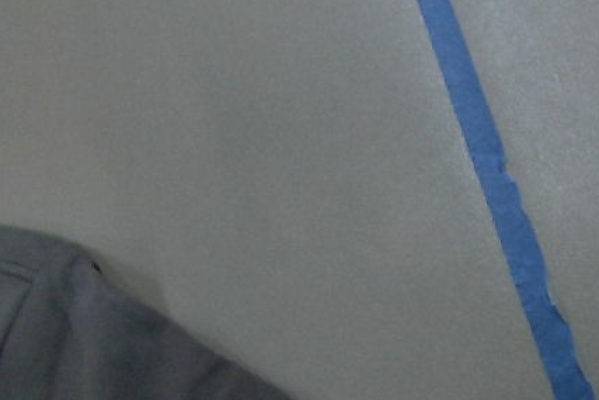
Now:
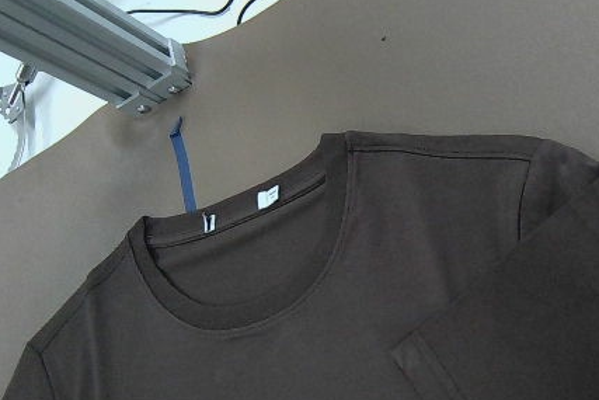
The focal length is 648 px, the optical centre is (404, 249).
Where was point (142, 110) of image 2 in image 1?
out of view
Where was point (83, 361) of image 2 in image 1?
out of view
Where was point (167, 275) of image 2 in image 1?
out of view
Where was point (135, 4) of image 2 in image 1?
out of view
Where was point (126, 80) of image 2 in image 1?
out of view
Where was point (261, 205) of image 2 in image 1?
out of view
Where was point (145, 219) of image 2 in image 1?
out of view
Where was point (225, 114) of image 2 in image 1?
out of view
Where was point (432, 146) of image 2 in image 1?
out of view
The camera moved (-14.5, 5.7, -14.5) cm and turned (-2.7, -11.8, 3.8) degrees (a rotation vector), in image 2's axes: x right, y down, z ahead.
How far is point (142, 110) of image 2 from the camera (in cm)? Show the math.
In image 1: out of view, so can't triangulate
Depth ≈ 51.6 cm
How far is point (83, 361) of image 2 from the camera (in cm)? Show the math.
In image 1: out of view, so can't triangulate
Depth ≈ 50.8 cm
